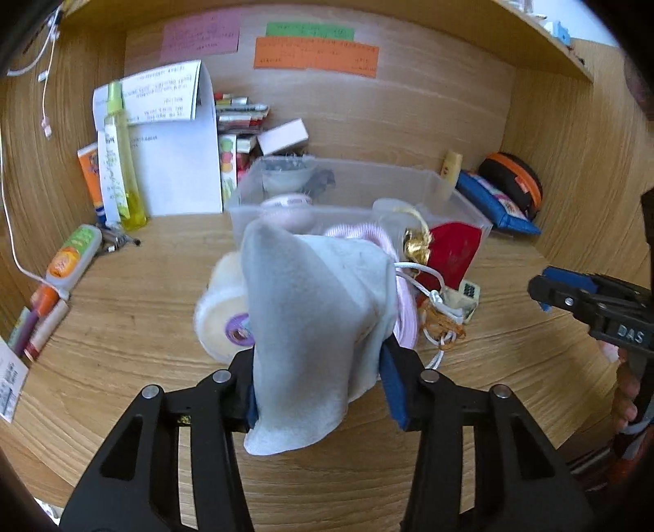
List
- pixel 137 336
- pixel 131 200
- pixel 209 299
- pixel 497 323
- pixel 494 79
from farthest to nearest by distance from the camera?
pixel 494 79, pixel 131 200, pixel 497 323, pixel 137 336, pixel 209 299

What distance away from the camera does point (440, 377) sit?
0.243 feet

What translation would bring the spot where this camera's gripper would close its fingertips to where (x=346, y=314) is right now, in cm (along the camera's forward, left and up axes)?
(-4.6, -0.7, 1.8)

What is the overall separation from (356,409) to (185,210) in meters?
0.337

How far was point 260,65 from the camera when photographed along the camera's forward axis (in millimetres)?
305

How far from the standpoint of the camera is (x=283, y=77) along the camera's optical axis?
325 mm

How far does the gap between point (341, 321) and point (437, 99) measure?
0.478 metres

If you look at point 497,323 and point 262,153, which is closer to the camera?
point 497,323

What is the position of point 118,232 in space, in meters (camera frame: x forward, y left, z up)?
(0.263, 0.295, 0.045)

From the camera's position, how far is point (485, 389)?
0.155m

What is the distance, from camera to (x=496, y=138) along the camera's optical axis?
0.410 metres

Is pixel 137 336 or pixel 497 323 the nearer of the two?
pixel 137 336

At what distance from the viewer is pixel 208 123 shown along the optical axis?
0.251m

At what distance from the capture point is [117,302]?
0.183 meters

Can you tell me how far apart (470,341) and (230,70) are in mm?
498

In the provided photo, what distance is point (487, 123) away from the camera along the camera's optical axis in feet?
1.282

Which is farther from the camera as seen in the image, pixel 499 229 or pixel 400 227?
pixel 499 229

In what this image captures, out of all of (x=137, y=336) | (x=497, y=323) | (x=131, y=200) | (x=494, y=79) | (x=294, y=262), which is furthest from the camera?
(x=494, y=79)

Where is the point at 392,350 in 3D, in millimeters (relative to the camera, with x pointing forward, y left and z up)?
(94, -26, -34)

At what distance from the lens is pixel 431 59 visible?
0.312 m

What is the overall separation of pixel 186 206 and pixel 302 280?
326 millimetres

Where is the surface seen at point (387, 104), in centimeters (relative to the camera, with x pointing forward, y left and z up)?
(37.1, -10.6, 28.4)

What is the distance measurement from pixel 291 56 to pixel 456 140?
35.2 centimetres

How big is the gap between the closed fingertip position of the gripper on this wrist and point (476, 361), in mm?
145

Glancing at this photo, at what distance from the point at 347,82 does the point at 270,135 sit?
0.544ft

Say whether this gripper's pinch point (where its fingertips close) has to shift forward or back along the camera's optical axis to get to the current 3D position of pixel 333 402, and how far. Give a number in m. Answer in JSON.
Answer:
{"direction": "back", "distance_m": 0.044}

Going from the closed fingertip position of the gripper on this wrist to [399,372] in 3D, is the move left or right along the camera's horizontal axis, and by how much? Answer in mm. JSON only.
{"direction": "right", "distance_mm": 26}
